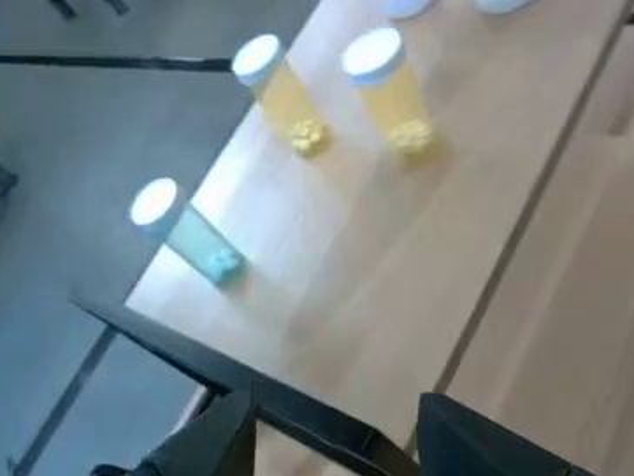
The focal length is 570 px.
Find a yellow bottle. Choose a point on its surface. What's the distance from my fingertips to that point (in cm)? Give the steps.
Where the fingertips would meet: at (347, 420), depth ≈ 11.0 cm
Yellow bottle: at (262, 69), depth ≈ 27.2 cm
Forward = object depth - fingertip depth = 27.2 - 11.0 = 16.2 cm
Right of the fingertips ≈ -2.6 cm
Down from the fingertips ≈ -14.0 cm
Straight-line distance = √(forward² + right² + down²) = √(16.2² + (-2.6)² + (-14.0)²) = 21.6 cm
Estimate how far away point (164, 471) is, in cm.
7.2
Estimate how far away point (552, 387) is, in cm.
34.6
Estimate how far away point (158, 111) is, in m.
2.398
